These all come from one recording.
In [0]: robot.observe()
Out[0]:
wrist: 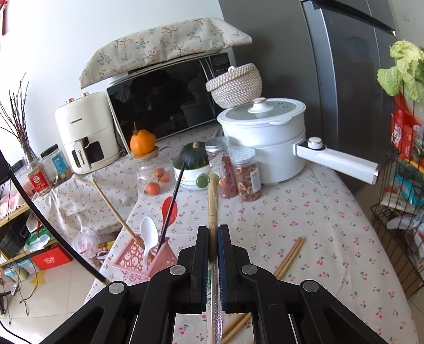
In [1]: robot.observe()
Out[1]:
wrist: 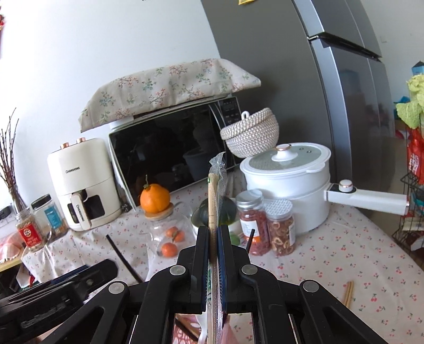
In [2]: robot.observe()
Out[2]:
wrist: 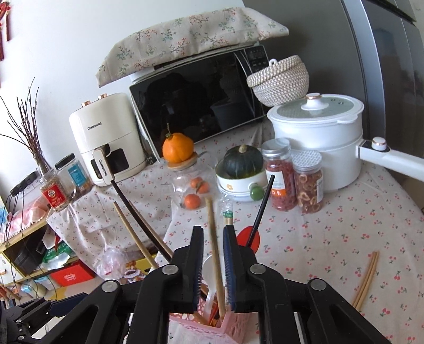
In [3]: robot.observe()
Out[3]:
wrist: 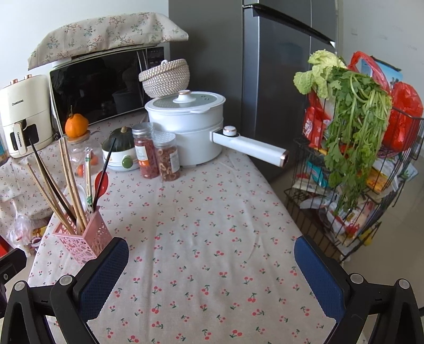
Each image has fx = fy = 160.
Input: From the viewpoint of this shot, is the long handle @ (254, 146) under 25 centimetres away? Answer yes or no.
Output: no
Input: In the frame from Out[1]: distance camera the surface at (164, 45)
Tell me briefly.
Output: Roughly 80.8 centimetres from the viewpoint.
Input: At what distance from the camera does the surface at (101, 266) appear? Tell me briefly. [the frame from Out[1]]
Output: About 13.7 centimetres from the camera.
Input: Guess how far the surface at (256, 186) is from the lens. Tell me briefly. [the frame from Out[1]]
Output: Close to 44.1 centimetres.
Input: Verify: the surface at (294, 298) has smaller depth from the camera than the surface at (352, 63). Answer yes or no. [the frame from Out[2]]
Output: yes
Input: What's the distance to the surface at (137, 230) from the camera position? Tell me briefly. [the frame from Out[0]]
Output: About 47.2 centimetres.
